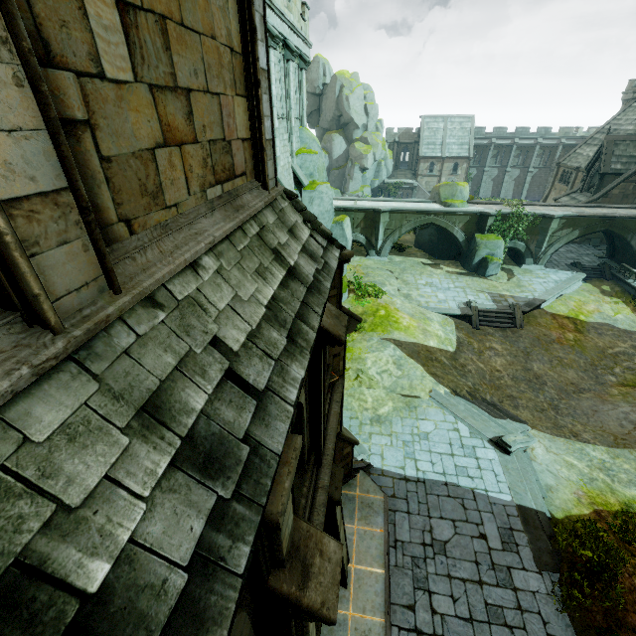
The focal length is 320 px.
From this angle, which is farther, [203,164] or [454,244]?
[454,244]

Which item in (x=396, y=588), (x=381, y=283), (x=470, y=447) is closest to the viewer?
(x=396, y=588)

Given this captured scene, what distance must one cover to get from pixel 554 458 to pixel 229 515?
16691 mm

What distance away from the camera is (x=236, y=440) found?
248 centimetres

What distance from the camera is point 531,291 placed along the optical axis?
1011 inches

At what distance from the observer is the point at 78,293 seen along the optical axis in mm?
2014

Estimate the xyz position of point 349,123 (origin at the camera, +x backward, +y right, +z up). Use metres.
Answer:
(-53.97, 5.31, 32.97)

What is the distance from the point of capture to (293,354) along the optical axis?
3635 millimetres

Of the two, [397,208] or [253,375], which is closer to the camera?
[253,375]

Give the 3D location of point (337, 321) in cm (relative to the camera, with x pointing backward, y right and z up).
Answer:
(-489, 30, -5)

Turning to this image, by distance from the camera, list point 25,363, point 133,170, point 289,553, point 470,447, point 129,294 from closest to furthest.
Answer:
point 25,363
point 129,294
point 133,170
point 289,553
point 470,447

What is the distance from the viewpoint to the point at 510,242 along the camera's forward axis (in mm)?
28906

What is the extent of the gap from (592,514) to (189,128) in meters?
16.7

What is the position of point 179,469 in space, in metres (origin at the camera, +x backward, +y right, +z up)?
(-2.07, -0.90, -0.98)

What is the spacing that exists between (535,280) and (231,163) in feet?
99.9

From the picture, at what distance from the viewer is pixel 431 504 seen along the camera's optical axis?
1152cm

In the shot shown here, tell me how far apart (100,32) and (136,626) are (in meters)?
3.58

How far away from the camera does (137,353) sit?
2223mm

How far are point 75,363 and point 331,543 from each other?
11.2 feet

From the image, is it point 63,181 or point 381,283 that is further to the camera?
point 381,283

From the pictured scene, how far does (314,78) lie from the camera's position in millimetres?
54594

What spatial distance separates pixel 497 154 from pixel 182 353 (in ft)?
241

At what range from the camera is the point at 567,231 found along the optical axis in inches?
1093
